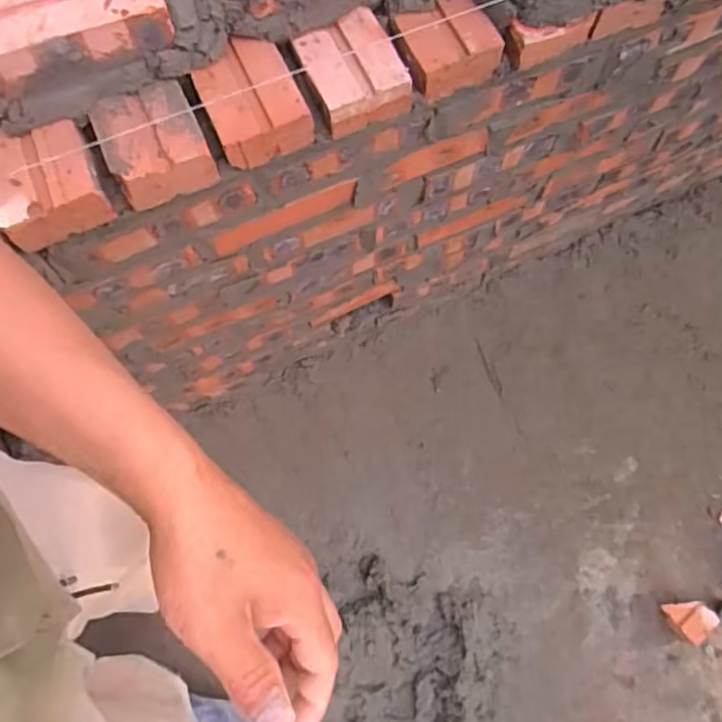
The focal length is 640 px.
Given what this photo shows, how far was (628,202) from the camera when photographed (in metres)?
1.258

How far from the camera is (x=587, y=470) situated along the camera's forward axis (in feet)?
4.041

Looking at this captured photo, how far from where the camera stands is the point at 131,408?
322 mm

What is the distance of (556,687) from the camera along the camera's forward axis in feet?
3.799

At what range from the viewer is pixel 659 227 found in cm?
133.8

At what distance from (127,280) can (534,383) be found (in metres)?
0.823

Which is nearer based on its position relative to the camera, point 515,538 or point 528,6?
point 528,6

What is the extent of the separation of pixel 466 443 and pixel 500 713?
0.455m

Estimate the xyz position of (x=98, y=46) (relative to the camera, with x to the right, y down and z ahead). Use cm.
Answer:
(-24.2, -29.0, 57.6)

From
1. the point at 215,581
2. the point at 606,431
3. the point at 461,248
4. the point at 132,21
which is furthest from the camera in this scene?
the point at 606,431

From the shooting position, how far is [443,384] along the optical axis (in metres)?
1.271

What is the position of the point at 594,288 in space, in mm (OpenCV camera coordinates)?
(486, -153, 1317)

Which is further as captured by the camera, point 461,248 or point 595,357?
point 595,357

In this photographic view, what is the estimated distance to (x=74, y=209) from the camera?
0.584 metres

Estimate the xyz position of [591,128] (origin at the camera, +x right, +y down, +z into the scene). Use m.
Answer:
(0.328, -0.332, 0.883)

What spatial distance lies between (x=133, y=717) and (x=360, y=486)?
0.595 m

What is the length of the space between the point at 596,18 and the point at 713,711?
3.697ft

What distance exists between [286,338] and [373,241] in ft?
0.928

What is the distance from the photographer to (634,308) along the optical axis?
4.285 ft

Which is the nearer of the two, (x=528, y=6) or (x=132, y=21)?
(x=132, y=21)

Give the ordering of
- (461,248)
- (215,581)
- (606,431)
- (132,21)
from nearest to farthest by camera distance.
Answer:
(215,581) → (132,21) → (461,248) → (606,431)

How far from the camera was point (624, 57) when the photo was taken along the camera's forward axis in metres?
0.742

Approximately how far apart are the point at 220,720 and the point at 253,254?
2.511ft
